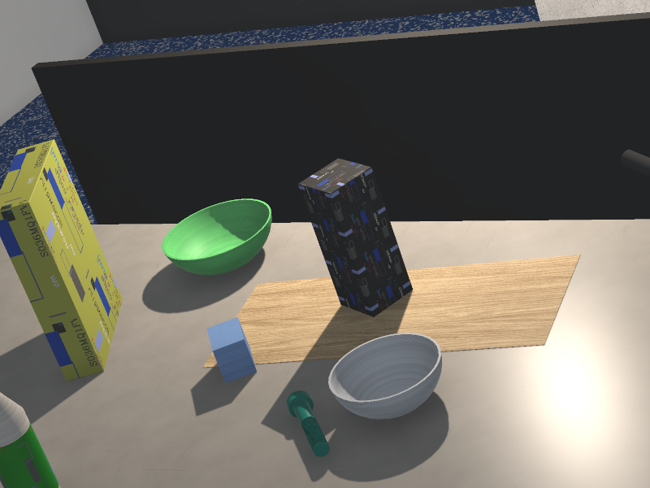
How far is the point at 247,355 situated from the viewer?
7.193 ft

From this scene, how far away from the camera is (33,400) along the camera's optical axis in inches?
91.56

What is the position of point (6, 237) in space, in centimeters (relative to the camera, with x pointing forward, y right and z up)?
(223.9, -41.9, 0.9)

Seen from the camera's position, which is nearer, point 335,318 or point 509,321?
point 509,321

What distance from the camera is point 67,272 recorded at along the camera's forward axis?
7.516 feet

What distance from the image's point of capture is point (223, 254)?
2414mm

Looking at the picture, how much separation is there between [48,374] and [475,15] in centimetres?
275.3

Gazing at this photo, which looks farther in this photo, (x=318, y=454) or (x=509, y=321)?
(x=509, y=321)

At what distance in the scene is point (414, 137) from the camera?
2674 millimetres

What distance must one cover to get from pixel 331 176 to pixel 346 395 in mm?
309

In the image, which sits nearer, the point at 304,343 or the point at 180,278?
the point at 304,343

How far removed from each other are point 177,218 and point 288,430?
104.4cm

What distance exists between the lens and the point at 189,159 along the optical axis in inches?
116.03

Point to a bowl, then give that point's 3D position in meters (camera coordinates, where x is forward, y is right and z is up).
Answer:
(219,237), at (2.557, -0.158, 0.010)

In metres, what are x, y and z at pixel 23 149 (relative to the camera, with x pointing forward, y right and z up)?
(2.391, -0.425, 0.133)

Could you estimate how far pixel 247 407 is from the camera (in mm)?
2136

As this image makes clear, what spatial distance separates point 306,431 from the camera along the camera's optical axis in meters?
2.007

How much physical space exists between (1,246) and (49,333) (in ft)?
1.813
